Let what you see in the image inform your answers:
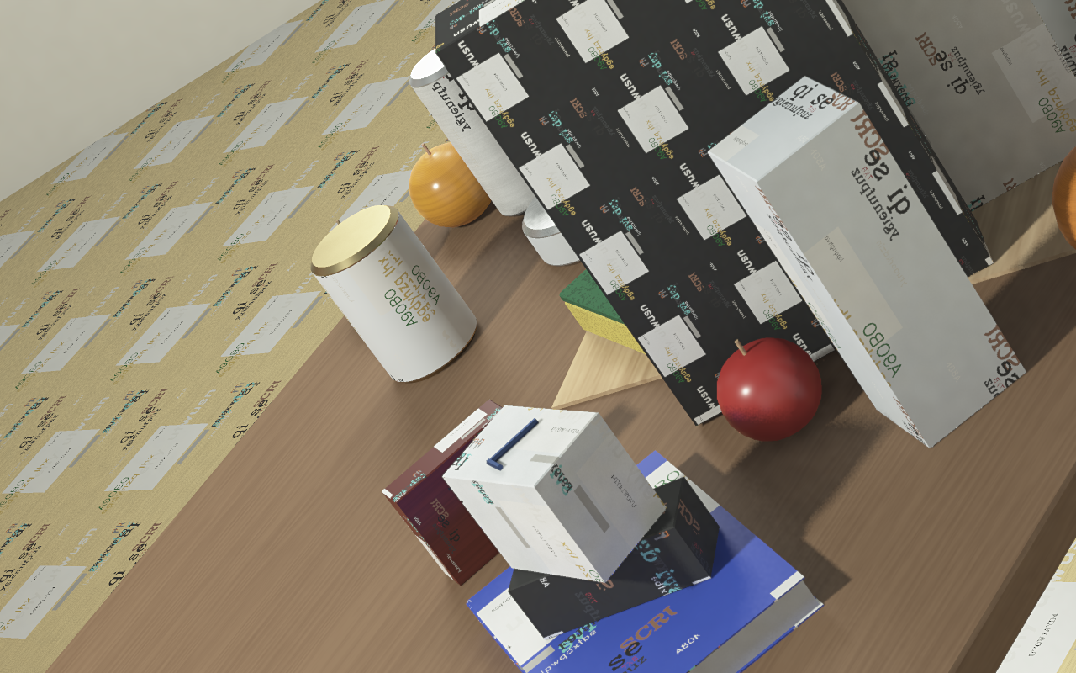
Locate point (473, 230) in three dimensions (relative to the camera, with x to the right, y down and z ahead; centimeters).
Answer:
(-4.9, -8.1, 206.9)

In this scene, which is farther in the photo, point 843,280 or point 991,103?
point 991,103

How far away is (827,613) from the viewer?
4.652 feet

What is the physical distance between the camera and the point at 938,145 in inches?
64.30

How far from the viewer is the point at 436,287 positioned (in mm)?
1893

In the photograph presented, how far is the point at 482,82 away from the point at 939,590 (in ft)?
1.279

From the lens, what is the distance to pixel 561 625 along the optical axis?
1501mm

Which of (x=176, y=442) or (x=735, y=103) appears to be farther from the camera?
(x=176, y=442)

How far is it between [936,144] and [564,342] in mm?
323

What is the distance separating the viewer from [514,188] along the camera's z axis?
2.021 metres

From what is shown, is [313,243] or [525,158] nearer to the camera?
[525,158]

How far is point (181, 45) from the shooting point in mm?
5206

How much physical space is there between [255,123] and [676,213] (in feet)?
10.916

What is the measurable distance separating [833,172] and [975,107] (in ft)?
0.784

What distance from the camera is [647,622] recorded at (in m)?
1.466

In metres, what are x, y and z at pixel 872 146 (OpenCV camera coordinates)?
(0.175, -0.099, 1.418)

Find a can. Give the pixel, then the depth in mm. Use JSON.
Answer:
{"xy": [393, 294], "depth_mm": 1873}

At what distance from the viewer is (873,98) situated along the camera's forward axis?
154.0 cm
